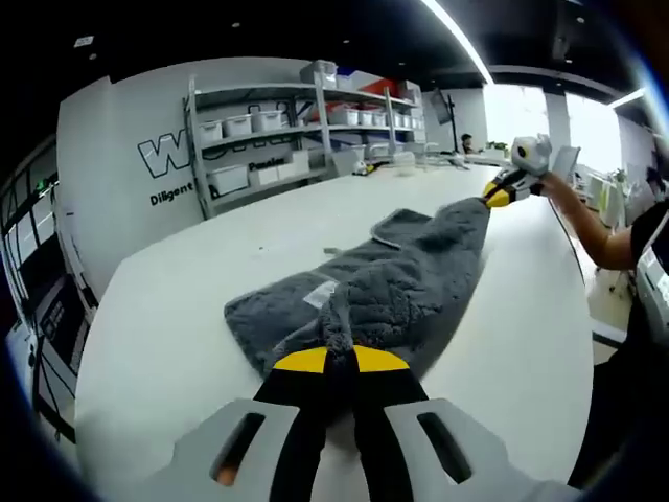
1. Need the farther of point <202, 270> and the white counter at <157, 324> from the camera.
Point <202, 270>
